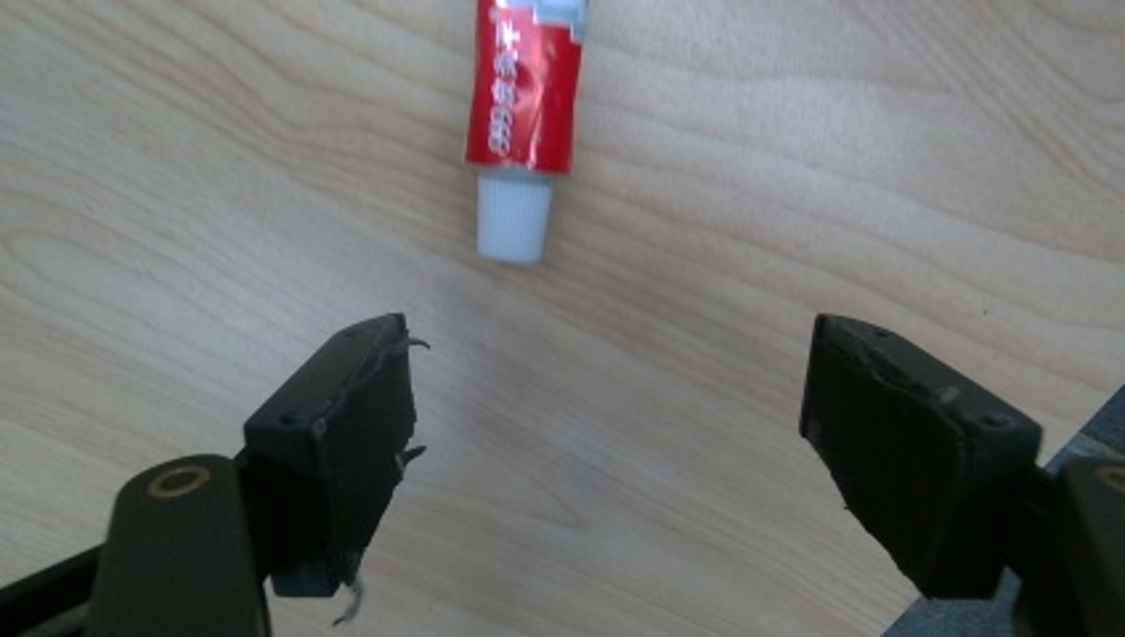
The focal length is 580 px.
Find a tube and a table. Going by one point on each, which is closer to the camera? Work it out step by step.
Tube: pixel (524, 115), depth ≈ 10.3 cm
Table: pixel (794, 200), depth ≈ 12.9 cm
Comparison: 10.3 < 12.9
Closer: tube
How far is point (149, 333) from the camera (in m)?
0.13
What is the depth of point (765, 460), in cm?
15.1
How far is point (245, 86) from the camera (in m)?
0.12
